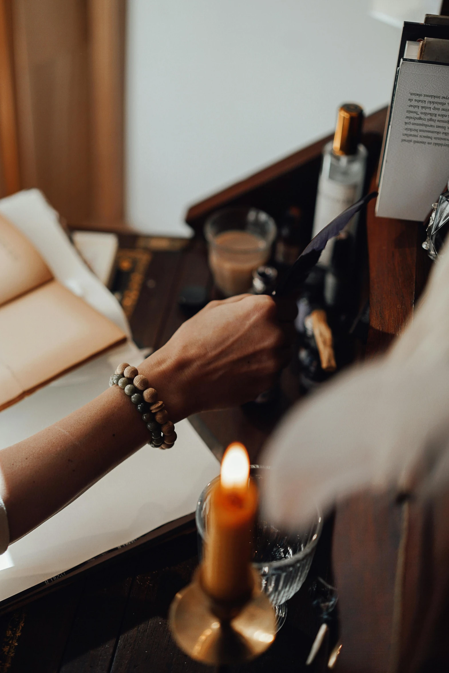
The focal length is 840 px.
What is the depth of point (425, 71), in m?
0.572
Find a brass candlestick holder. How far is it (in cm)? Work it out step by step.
Pixel: (221, 625)
Endpoints: (168, 617), (275, 631)
Span in pixels = √((275 − 168)² + (631 − 617)²) = 108 px
Actual span ≈ 5.4 cm
Depth = focal length × actual span / span in pixels = 840 × 5.4 / 108 = 42.0 cm
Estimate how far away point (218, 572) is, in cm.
41.1
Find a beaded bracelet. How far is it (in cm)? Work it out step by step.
Pixel: (146, 405)
Endpoints: (120, 365), (172, 445)
Span in pixels = √((172 − 120)² + (445 − 365)²) = 95 px
Actual span ≈ 6.7 cm
Depth = focal length × actual span / span in pixels = 840 × 6.7 / 95 = 59.2 cm
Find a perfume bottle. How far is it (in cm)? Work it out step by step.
Pixel: (340, 177)
Endpoints: (325, 267), (353, 103)
Span in pixels = √((353 − 325)² + (267 − 103)²) = 166 px
Actual span ≈ 14.9 cm
Depth = focal length × actual span / span in pixels = 840 × 14.9 / 166 = 75.4 cm
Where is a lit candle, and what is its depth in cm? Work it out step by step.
Pixel: (230, 530)
Endpoints: (225, 600), (237, 443)
Span in pixels = √((237 − 225)² + (600 − 443)²) = 157 px
Actual span ≈ 7.5 cm
Depth = focal length × actual span / span in pixels = 840 × 7.5 / 157 = 40.1 cm
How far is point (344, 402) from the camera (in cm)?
43.5
